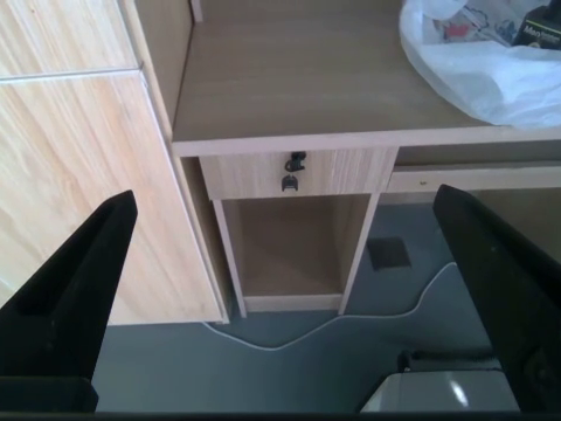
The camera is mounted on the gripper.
Question: Which of the surface at column 81, row 270 and the surface at column 479, row 128 is at the front, depth-wise?
Answer: the surface at column 81, row 270

Question: In terms of depth, which comes first from the camera: the surface at column 208, row 379 or the surface at column 489, row 20?
Answer: the surface at column 489, row 20

Question: Camera-to-surface at column 178, row 222 range?
Answer: roughly 645 millimeters

Question: What's the z-distance of the surface at column 498, row 262 from the camera?
Answer: roughly 101 millimeters

Question: How far is the surface at column 512, row 253 from where the picture was taken?
Answer: roughly 100 millimeters

